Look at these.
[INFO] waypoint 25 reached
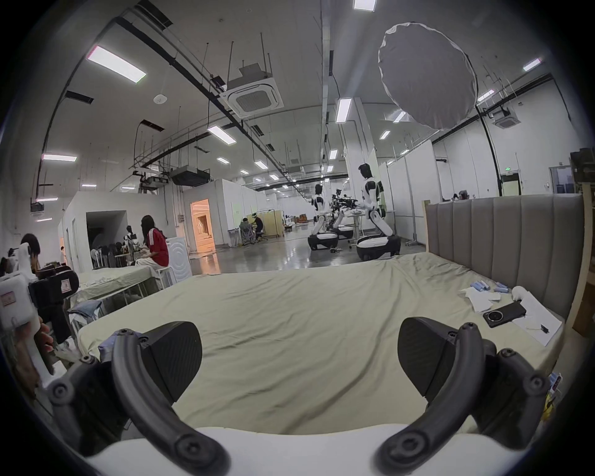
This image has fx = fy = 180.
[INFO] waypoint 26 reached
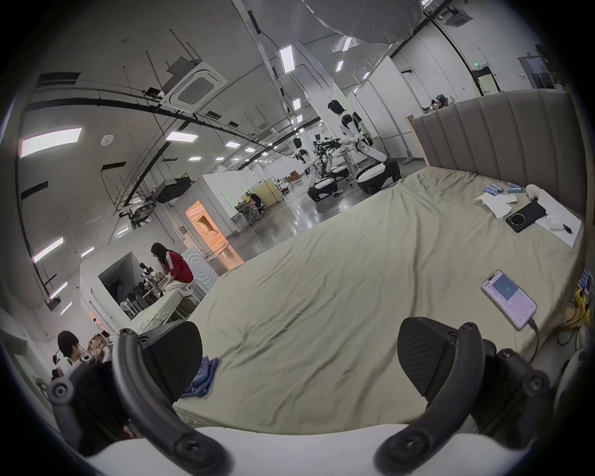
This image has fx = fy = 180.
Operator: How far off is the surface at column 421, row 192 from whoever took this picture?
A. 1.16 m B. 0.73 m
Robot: B. 0.73 m
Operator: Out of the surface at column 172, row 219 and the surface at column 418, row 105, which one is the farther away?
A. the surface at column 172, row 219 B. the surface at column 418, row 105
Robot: A. the surface at column 172, row 219
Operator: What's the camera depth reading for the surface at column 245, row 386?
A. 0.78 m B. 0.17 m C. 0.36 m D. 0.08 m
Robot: C. 0.36 m
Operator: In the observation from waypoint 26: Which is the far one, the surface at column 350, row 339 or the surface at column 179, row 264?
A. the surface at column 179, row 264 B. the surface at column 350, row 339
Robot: A. the surface at column 179, row 264
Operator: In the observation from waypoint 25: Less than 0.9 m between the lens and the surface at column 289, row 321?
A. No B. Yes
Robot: B. Yes
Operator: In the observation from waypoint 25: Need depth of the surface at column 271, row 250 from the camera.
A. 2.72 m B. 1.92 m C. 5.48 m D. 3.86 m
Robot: C. 5.48 m
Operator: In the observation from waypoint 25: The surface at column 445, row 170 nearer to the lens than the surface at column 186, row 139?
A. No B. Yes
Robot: A. No
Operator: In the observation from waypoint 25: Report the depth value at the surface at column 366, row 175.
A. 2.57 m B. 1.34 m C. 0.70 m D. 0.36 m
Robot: A. 2.57 m
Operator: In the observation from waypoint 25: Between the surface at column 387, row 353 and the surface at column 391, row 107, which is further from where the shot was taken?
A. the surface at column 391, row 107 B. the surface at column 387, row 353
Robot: A. the surface at column 391, row 107
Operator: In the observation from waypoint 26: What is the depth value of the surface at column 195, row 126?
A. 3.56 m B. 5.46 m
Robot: B. 5.46 m
